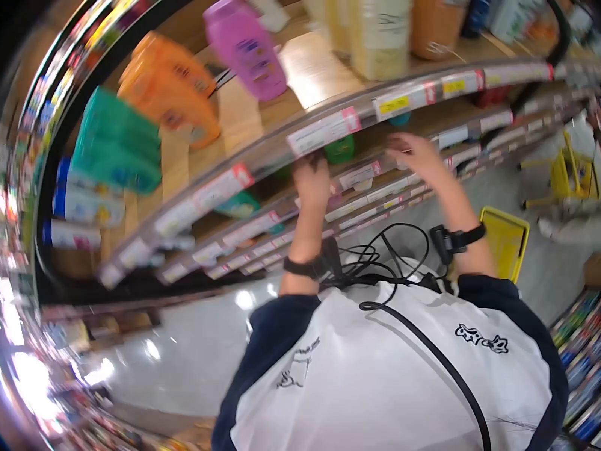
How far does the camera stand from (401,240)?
1.253m

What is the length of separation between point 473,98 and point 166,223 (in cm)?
73.6

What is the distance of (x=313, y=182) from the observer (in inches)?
14.59

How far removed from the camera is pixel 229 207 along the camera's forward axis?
43.3cm

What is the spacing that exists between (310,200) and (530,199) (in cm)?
168.1

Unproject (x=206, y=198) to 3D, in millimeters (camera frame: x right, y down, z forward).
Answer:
(-138, -40, 318)

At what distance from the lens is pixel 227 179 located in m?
0.306

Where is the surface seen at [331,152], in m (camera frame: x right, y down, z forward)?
(0.058, -0.143, 0.434)

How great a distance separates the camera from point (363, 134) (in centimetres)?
43.9

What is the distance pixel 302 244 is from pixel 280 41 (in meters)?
0.358

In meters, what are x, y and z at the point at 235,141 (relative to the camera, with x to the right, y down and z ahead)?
(-0.092, -0.117, 0.298)

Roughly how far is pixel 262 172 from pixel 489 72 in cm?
40.7

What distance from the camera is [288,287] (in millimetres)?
373

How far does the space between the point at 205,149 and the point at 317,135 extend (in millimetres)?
166

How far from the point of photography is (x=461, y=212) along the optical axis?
0.296 metres

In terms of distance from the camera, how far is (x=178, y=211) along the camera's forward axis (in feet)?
1.049

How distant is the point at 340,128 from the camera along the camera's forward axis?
0.923ft
